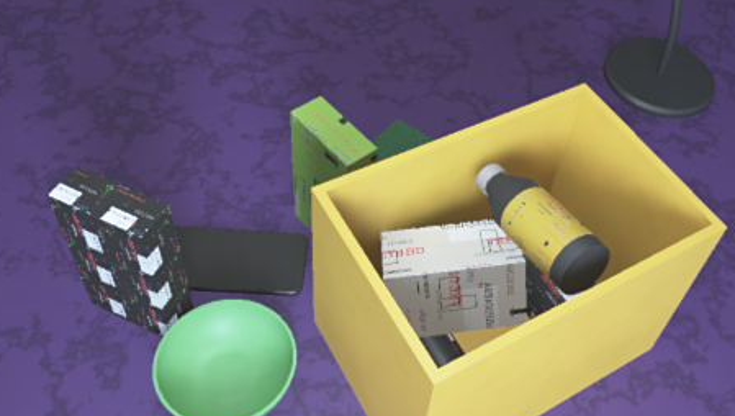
Which is the more distant of the box at (455,277) and the phone at (243,261)?
The phone.
Please tell me the depth of the bottle at (544,230) as seen from the camera.
Approx. 67.2 centimeters.
For my depth test, please say which of the spot at pixel (321,285) and the spot at pixel (241,233) is the farther object.
The spot at pixel (241,233).
distance camera the spot at pixel (562,161)
Approx. 84.4 centimeters.
What distance separates the spot at pixel (568,158) from the camera?
Approx. 83.1 centimeters.
From where this photo was taken, how far away is the spot at pixel (635,107)?
Approx. 105.4 centimeters.
